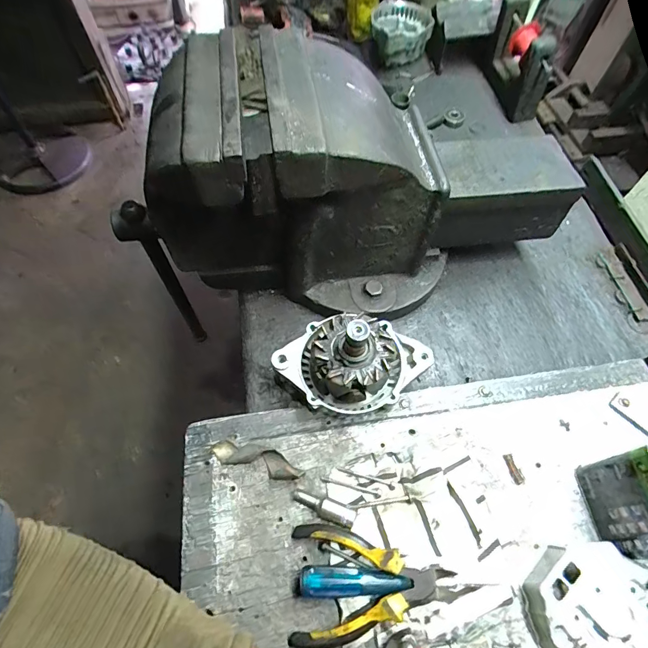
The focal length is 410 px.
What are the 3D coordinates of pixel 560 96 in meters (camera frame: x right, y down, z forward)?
(0.594, -0.571, 1.022)

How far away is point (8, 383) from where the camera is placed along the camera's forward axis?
1408mm

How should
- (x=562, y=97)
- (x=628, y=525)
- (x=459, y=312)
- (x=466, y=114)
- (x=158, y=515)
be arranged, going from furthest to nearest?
(x=158, y=515)
(x=562, y=97)
(x=466, y=114)
(x=459, y=312)
(x=628, y=525)

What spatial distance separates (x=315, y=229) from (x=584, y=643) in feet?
1.50

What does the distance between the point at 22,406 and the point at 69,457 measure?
276 millimetres

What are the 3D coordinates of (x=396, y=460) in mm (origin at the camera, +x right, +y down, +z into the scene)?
(80, 151, 449)

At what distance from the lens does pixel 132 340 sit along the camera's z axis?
1.55 meters

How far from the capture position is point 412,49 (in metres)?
0.84

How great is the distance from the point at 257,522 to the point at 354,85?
1.533 ft

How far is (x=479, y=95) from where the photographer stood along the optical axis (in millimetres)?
819

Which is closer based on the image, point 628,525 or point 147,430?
point 628,525

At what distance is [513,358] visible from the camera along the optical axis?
1.820 feet

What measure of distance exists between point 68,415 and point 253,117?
1193 millimetres

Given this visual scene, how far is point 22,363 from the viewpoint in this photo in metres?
1.44

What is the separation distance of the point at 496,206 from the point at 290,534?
0.44 meters

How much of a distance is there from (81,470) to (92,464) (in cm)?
3.2

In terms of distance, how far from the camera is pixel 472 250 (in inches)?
25.18

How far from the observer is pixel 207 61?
405 mm

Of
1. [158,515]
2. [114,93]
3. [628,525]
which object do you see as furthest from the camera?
[114,93]

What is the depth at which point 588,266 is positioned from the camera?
63.6cm

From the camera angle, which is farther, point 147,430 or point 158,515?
point 147,430

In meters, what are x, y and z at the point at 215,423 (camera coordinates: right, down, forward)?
(-0.127, 0.116, 0.475)

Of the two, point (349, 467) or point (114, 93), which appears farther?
point (114, 93)
